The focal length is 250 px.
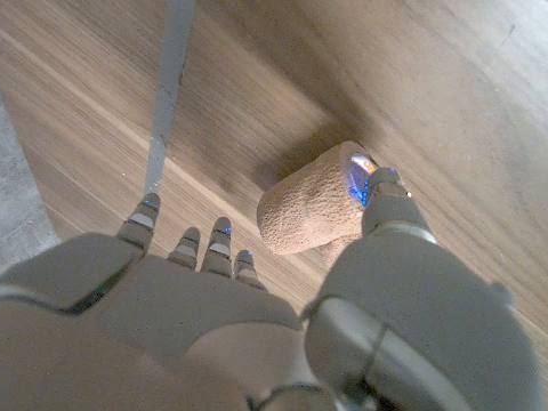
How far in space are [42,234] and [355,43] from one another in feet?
2.24

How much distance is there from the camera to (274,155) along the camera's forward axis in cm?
19.4

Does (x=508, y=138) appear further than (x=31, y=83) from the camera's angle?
No

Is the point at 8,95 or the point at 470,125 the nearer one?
the point at 470,125

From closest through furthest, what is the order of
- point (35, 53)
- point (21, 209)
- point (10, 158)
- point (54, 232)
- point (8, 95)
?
point (35, 53) → point (8, 95) → point (10, 158) → point (21, 209) → point (54, 232)

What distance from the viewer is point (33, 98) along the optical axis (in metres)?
0.26

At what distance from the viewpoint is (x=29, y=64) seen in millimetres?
225

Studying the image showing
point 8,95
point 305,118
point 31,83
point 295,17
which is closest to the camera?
point 295,17

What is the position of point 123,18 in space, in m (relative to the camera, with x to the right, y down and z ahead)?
(-0.104, -0.119, 0.167)

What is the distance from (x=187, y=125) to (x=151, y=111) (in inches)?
1.45

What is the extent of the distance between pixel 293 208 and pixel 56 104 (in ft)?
0.91

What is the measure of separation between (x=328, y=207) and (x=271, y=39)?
93mm

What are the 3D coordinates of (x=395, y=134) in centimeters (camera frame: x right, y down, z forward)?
(6.8, -3.8, 15.7)

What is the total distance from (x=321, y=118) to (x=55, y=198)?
482mm

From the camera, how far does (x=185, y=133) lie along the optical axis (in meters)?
0.21

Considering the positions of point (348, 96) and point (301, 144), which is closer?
point (348, 96)

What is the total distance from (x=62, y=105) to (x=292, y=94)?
0.25 m

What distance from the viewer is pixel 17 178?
1.199ft

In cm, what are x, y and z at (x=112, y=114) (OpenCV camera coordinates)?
(-15.5, -8.0, 22.8)

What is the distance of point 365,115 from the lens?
0.16m

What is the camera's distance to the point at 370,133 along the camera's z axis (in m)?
0.16

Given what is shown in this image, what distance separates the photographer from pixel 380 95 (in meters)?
0.15

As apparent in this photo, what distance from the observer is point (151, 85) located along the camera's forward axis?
19.3 cm
